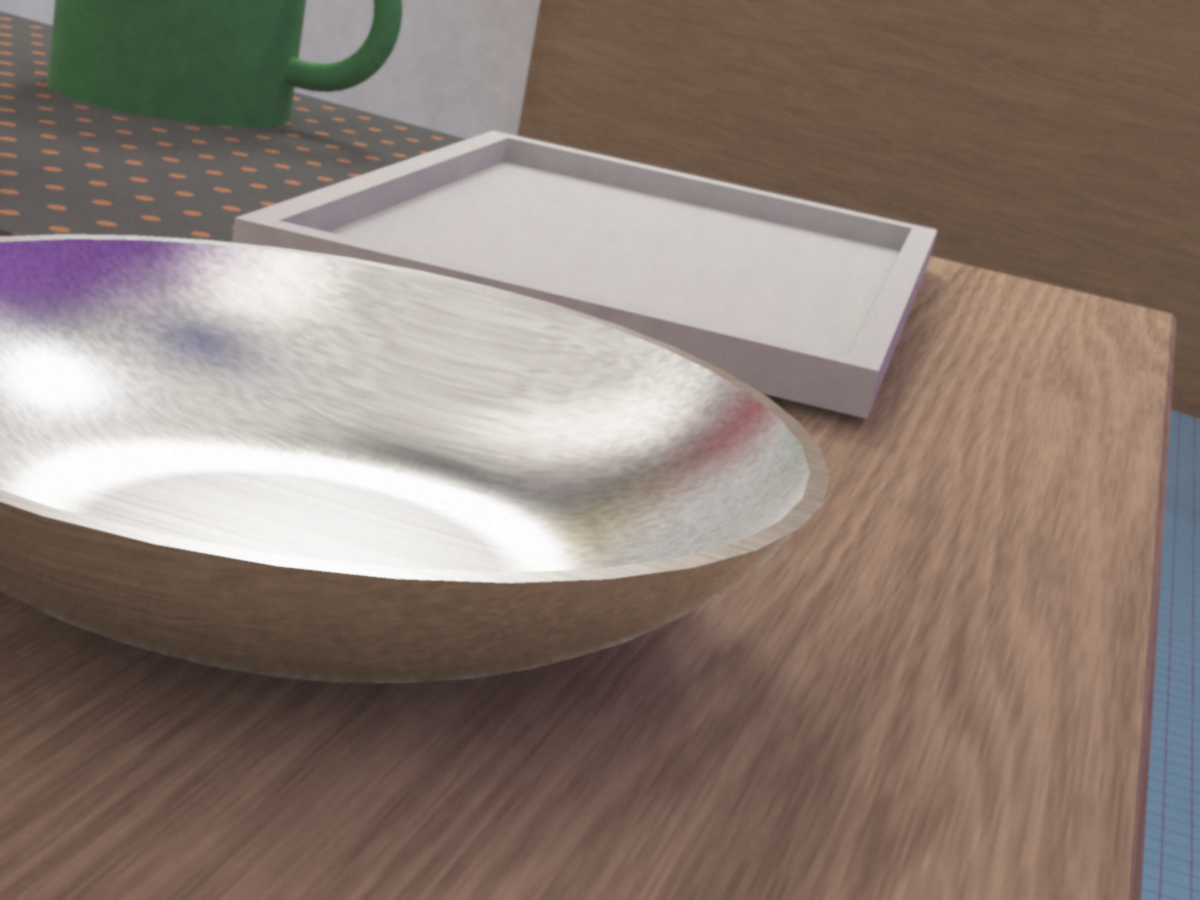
Along the viewing direction, how far away is the bowl at (364, 463)?
Maybe 32.8 cm.
Using depth, how far is the bowl at (364, 463) from the tray at (637, 256)?
approx 22.4 cm
Is the separation between the tray at (637, 256) and the camera under 30 cm? (yes/no)
No
